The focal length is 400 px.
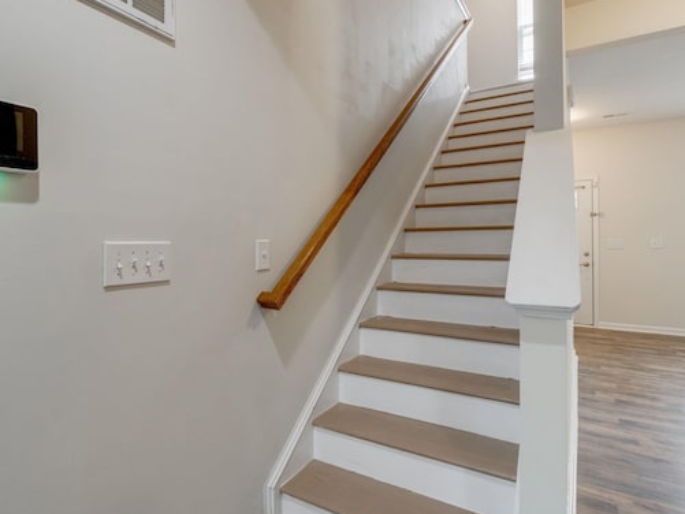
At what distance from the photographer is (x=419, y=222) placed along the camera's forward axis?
3.04 metres

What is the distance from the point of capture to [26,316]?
855 mm

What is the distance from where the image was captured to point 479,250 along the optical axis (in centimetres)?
262

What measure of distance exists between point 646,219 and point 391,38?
4651 mm

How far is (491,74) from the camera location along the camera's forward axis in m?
5.89

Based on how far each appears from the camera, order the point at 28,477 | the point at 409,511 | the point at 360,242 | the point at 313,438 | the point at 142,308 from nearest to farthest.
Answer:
the point at 28,477 → the point at 142,308 → the point at 409,511 → the point at 313,438 → the point at 360,242

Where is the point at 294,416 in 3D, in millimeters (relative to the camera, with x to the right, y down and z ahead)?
(-210, 685, 1741)

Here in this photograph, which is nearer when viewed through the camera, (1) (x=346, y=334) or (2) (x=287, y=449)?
(2) (x=287, y=449)

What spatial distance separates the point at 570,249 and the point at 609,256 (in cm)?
535

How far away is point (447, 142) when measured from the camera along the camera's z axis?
12.6 feet

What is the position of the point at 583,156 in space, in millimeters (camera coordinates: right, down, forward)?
(3329, -1403, 5839)

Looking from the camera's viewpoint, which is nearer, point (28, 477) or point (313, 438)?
point (28, 477)

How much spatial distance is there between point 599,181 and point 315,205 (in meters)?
5.35

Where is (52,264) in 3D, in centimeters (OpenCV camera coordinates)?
(-67, 2, 90)

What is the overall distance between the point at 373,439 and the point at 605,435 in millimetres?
1881

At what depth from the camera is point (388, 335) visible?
7.19ft

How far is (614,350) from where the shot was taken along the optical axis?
4656 millimetres

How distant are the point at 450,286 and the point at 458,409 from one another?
816 millimetres

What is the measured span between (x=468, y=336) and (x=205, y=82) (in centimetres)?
157

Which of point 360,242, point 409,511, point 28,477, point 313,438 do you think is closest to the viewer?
point 28,477

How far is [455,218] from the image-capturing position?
2.92 meters

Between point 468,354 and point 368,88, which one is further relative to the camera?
point 368,88

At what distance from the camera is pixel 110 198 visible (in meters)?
1.02
